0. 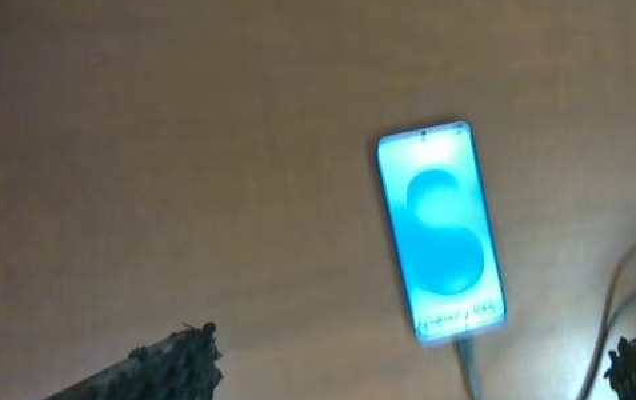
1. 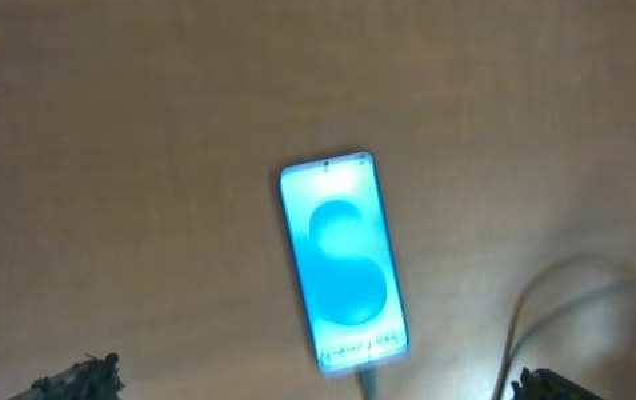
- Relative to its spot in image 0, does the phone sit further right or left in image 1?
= left
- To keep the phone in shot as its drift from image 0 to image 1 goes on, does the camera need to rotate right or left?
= left
